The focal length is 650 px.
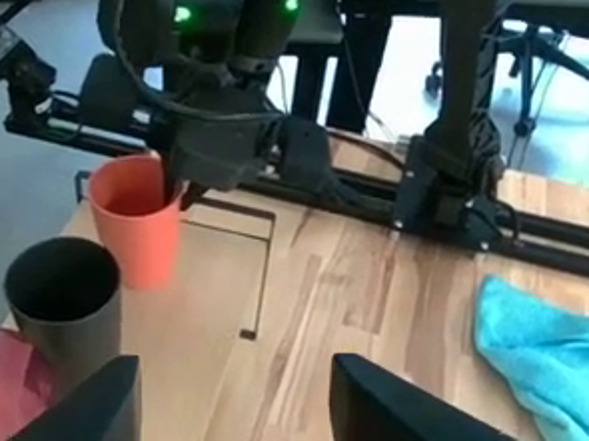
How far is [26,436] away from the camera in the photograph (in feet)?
0.230

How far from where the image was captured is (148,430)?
1.555 feet

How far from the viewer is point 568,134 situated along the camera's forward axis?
9.365ft

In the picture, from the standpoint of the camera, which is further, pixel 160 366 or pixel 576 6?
pixel 576 6

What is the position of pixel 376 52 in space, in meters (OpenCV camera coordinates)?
(0.136, -0.291, 1.201)

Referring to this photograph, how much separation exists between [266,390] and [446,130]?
0.360 metres

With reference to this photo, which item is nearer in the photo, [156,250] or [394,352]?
[156,250]

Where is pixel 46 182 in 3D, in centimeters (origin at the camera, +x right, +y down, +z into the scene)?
(-84.6, -13.3, 213.1)

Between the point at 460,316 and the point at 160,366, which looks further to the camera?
the point at 460,316

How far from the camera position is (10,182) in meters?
2.110

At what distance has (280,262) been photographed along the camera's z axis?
82.9 centimetres

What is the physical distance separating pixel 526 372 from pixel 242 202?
1.342ft

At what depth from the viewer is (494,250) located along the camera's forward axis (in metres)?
0.891

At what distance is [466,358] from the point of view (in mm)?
756

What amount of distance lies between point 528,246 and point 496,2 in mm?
387

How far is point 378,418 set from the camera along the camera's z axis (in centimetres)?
8.6

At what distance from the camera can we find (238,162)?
429mm

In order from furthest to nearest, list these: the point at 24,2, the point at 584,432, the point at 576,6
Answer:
the point at 24,2 > the point at 576,6 > the point at 584,432

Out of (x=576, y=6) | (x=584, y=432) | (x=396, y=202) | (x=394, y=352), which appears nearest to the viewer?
(x=584, y=432)

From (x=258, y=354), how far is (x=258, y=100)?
358 millimetres

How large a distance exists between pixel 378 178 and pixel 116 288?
59.4 cm

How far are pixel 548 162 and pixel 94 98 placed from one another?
2.510 meters

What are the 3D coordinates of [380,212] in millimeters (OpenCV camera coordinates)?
(109, -9, 899)
